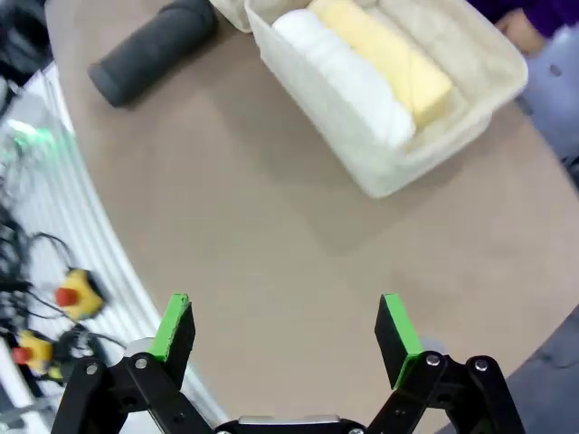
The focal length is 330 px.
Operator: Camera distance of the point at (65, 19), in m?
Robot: 0.508 meters
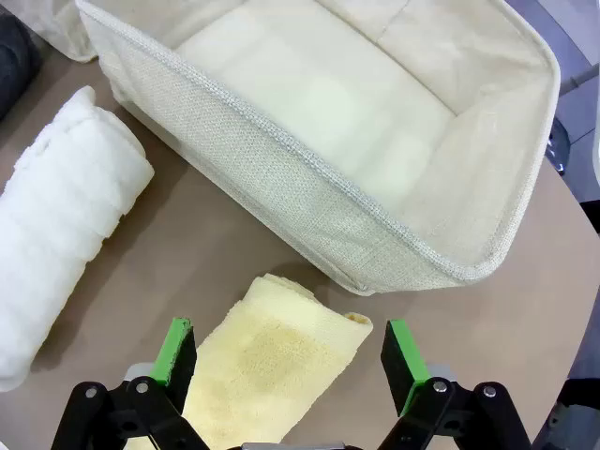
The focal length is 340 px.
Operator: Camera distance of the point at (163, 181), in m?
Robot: 0.238 meters
